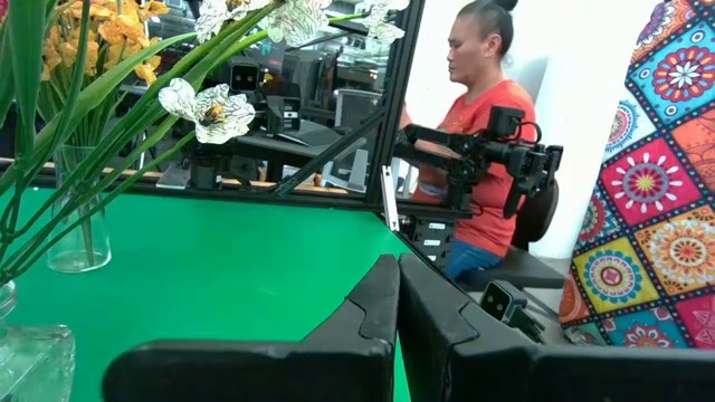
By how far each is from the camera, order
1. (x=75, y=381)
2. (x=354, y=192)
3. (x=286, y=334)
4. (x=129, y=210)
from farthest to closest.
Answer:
(x=354, y=192) > (x=129, y=210) > (x=286, y=334) > (x=75, y=381)

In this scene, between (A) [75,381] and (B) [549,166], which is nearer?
(A) [75,381]

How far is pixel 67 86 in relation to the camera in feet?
1.172

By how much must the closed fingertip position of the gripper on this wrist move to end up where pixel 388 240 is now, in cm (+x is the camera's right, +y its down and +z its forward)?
(4.1, 4.7, 57.1)

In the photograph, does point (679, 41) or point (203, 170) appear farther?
point (679, 41)

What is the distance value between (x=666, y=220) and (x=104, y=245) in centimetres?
199.0

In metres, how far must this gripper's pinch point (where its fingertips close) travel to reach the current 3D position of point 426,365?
0.040

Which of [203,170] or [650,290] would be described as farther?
[650,290]

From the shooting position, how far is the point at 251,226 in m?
0.628

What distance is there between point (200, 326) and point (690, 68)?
211.6cm

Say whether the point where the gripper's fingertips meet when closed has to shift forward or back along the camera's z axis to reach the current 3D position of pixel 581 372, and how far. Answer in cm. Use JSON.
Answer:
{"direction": "back", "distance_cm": 7.5}

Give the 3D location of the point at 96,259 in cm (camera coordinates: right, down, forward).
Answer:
(-31.3, 6.4, 42.6)

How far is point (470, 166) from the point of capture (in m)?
0.901

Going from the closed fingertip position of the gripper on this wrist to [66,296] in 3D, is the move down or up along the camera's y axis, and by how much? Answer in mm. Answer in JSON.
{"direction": "down", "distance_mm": 73}

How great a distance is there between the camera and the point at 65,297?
0.361 meters

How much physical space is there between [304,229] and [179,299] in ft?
0.936

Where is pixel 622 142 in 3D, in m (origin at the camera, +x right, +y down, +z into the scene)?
(1.275, -0.306, 1.747)

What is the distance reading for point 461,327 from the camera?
0.204 feet

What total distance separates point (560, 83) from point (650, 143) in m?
1.527

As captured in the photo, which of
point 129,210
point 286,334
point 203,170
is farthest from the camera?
point 203,170

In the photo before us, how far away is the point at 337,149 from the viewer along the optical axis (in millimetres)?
772

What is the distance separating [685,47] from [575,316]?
1336 mm

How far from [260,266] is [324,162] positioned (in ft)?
1.073

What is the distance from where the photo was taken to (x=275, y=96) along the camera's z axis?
571 mm

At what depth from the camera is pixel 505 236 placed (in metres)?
0.984

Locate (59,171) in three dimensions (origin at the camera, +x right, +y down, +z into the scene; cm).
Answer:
(-31.7, -3.6, 37.8)

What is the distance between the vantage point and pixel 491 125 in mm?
816
